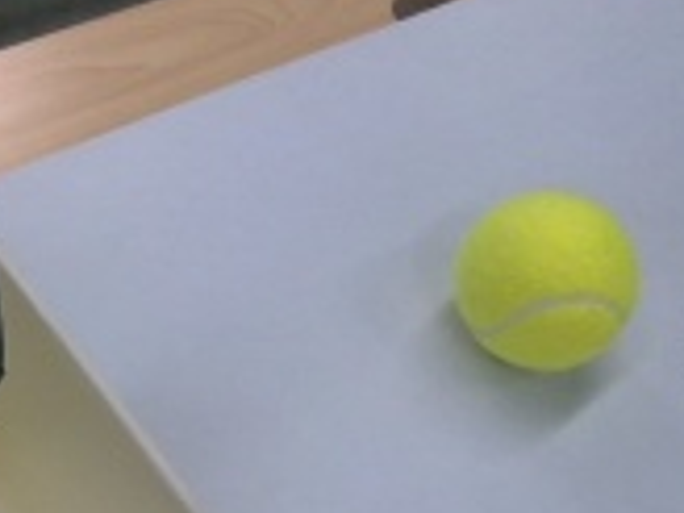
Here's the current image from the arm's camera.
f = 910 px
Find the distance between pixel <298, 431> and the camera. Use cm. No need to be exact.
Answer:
Around 32 cm.
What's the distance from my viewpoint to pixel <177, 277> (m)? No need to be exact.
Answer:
Around 0.36 m.
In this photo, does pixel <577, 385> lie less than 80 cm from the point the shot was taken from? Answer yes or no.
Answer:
Yes.
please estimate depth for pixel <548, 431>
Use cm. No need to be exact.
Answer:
Around 34 cm.
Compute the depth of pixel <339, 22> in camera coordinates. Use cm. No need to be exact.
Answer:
Around 53 cm.
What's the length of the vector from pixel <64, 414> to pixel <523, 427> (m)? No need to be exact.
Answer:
Around 0.21 m.
